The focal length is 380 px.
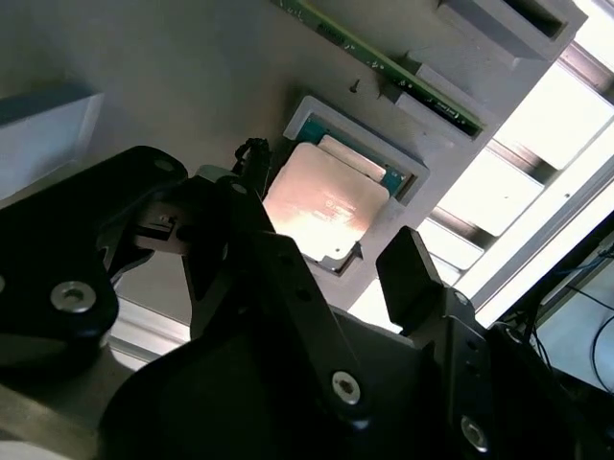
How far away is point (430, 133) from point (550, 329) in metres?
1.250

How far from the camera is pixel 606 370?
4.063 ft

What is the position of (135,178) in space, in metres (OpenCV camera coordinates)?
(-0.043, -0.012, 0.096)

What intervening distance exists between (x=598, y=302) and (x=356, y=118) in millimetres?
1280

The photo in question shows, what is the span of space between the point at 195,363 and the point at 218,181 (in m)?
0.066

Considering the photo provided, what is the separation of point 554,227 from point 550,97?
2.52 inches

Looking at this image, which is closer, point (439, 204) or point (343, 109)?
point (343, 109)

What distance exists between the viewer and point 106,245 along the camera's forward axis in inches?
3.23

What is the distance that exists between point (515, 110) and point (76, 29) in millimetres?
172

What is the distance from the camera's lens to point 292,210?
0.502 feet

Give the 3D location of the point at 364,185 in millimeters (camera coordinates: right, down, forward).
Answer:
(23, -16, 147)

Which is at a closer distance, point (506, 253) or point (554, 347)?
point (506, 253)

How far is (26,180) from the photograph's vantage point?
0.420 feet

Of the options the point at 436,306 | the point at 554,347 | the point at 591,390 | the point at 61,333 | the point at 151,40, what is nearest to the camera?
the point at 61,333

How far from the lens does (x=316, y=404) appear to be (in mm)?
61

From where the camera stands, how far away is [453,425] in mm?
67

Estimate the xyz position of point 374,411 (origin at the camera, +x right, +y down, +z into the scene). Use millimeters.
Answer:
(12, 32, 65)

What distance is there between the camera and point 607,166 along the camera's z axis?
0.167 metres

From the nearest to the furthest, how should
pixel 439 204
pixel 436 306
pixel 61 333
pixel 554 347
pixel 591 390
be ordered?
pixel 61 333, pixel 436 306, pixel 439 204, pixel 554 347, pixel 591 390

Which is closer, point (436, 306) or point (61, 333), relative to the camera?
point (61, 333)

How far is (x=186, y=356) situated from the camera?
6.7 cm

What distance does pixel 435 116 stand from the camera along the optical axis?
0.414ft

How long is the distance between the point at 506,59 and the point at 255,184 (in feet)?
0.338
